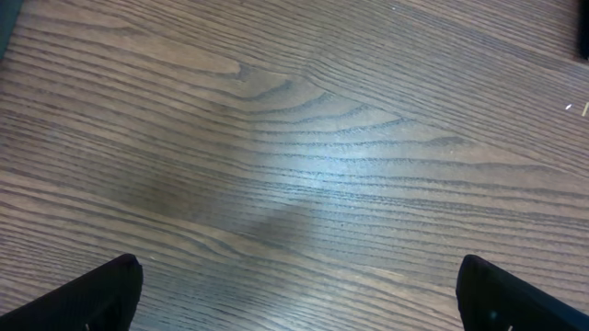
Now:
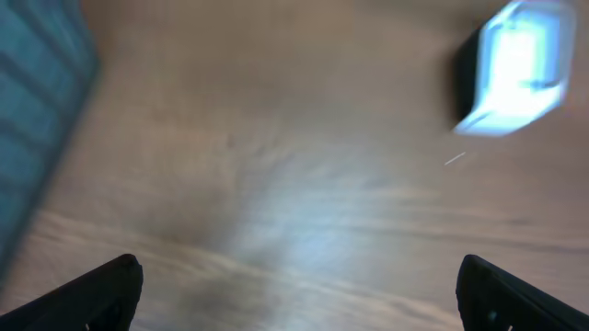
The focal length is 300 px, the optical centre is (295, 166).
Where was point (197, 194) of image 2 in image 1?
[194, 146]
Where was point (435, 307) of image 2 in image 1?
hidden
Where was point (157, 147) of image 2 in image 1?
[136, 76]
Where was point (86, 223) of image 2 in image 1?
[42, 183]
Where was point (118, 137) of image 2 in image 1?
[77, 59]
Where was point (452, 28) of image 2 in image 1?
out of view
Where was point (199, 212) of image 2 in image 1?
[197, 172]
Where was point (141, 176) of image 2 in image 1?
[114, 119]
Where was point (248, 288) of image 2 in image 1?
[266, 275]
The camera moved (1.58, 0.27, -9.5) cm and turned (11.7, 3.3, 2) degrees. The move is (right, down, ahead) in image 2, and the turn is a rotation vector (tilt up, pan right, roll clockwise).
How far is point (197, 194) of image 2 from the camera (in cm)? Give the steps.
Same point in image 1: (194, 146)
Lens distortion: small
Corrected for the turn = (194, 146) rotated by (-11.7, -3.3, -2) degrees = (174, 212)
Parallax in x = 174 - 197 = -23 px
Pixels from centre = 174 - 295 = -121 px
Depth = (focal length * move right - pixels from centre * move ahead) / parallax = (300 * 1.58 - (-121) * (-9.5)) / (-23) = (474 - 1149.5) / (-23) = -675.5 / (-23) = 29.4 cm
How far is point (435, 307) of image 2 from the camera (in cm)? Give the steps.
Same point in image 1: hidden, so can't triangulate
Estimated depth ~ 31.0 cm
